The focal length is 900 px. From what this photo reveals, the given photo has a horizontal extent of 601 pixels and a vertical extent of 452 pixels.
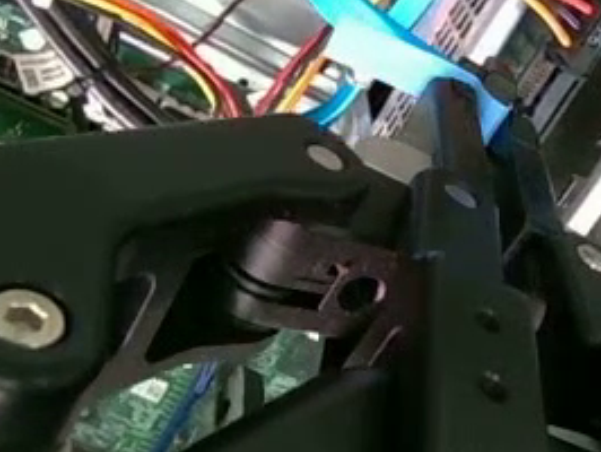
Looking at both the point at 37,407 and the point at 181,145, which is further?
the point at 181,145

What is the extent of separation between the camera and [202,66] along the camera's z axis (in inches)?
9.86

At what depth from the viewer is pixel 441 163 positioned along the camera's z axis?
127mm

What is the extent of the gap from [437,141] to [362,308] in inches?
1.29

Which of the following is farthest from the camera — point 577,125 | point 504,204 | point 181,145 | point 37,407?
point 577,125

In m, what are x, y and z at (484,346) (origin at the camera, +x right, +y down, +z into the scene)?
(0.018, 0.012, 0.088)

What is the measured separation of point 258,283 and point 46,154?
3.1 centimetres

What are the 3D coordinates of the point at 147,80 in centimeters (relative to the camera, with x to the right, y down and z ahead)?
(-5.3, -5.2, 32.3)

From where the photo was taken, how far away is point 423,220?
110 mm

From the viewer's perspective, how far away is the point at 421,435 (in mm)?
75

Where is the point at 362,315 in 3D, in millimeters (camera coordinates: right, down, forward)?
(8, 11, 115)

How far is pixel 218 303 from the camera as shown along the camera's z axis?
4.33 inches

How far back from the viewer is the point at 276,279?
109 millimetres

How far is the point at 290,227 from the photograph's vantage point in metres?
0.107

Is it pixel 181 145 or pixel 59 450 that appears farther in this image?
pixel 181 145

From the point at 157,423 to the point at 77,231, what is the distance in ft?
1.077

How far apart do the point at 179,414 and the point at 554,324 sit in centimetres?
29.6

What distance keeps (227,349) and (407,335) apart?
0.091ft

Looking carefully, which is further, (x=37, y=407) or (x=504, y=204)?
(x=504, y=204)

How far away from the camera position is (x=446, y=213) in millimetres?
112

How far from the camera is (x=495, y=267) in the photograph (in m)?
0.104

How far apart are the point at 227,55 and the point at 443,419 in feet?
0.905

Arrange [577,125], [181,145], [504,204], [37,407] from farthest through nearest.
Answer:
1. [577,125]
2. [504,204]
3. [181,145]
4. [37,407]
